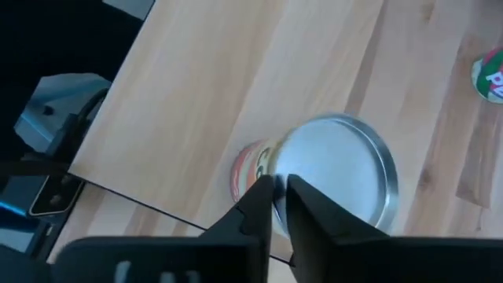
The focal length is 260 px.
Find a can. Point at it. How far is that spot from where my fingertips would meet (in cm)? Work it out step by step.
Where the fingertips would meet: pixel (278, 187), depth ≈ 10.9 cm
Can: pixel (488, 66), depth ≈ 27.3 cm
Forward = object depth − fingertip depth = 27.3 − 10.9 = 16.4 cm
Right of the fingertips ≈ 24.3 cm
Down from the fingertips ≈ -10.2 cm
Total distance = √(forward² + right² + down²) = √(16.4² + 24.3² + (-10.2)²) = 31.0 cm
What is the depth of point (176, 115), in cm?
20.9
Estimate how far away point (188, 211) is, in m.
0.20
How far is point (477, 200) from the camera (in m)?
0.27
